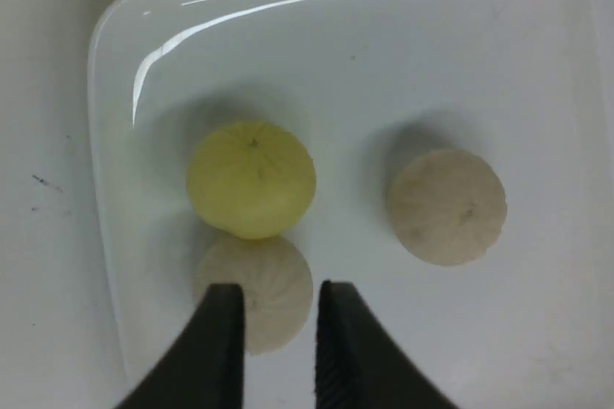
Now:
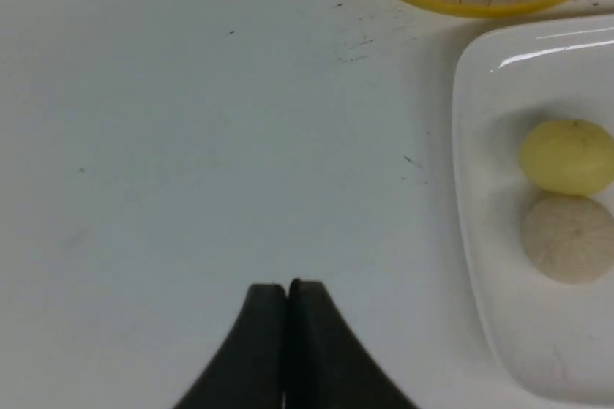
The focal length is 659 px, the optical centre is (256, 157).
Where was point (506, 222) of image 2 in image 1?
[176, 262]
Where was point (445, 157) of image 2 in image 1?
[92, 172]
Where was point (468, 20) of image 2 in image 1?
out of view
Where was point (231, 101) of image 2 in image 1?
out of view
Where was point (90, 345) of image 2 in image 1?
out of view
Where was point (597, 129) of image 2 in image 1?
[283, 146]
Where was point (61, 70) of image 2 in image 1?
out of view
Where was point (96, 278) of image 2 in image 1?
out of view
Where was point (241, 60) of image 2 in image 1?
out of view
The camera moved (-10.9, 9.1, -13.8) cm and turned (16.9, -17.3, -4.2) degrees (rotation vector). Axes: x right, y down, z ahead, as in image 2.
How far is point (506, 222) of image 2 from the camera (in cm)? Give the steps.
Same point in image 1: (176, 262)
Lens distortion: small
Corrected for the turn = (176, 262) rotated by (-16.9, 17.3, 4.2) degrees = (364, 481)
Disparity in y = 481 - 222 = 259 px
Pixels from centre = 481 - 157 = 324 px
Depth = (focal length × move down - pixels from centre × move ahead) / disparity = (659 × 9.1 - 324 × (-13.8)) / 259 = (5996.9 - (-4471.2)) / 259 = 10468.1 / 259 = 40.4 cm
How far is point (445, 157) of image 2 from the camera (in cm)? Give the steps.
Same point in image 1: (92, 172)
Lens distortion: small
Corrected for the turn = (92, 172) rotated by (-16.9, 17.3, 4.2) degrees = (285, 366)
Disparity in y = 366 - 157 = 209 px
Pixels from centre = 366 - 157 = 209 px
Depth = (focal length × move down - pixels from centre × move ahead) / disparity = (659 × 9.1 - 209 × (-13.8)) / 209 = (5996.9 - (-2884.2)) / 209 = 8881.1 / 209 = 42.5 cm
